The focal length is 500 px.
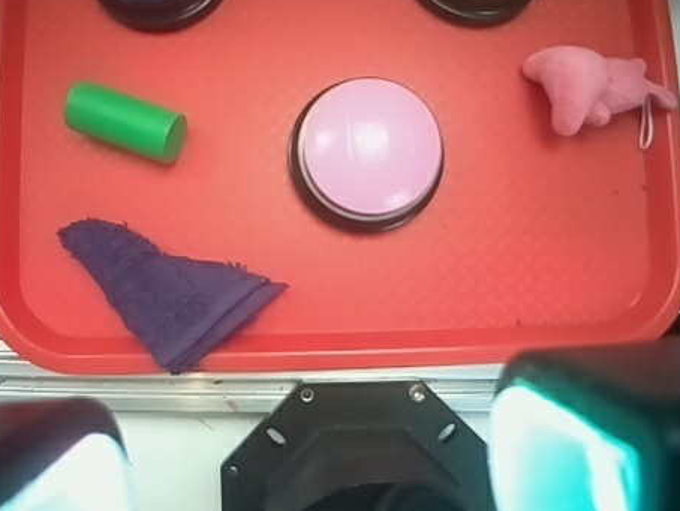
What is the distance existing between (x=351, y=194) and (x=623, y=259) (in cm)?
17.7

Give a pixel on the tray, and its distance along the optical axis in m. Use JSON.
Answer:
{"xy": [524, 246], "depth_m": 0.301}

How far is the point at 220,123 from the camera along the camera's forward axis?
0.953ft

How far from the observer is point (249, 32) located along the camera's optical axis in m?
0.295

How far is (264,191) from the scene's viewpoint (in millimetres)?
290

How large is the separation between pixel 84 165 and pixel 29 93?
0.192 ft

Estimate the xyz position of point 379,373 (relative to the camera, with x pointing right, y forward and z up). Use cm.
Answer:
(2.3, 28.5, -6.8)

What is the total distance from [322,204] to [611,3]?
236 mm

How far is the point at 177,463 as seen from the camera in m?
0.282

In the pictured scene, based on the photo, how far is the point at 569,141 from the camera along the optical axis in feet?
1.007

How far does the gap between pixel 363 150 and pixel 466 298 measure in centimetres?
10.8

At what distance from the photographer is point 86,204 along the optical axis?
282 mm

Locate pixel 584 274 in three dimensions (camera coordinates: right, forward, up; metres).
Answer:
(0.150, 0.303, -0.012)

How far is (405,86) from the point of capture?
0.988 feet

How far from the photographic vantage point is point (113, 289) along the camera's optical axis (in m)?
0.269

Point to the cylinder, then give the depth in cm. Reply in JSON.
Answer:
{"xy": [126, 125], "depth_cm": 26.4}
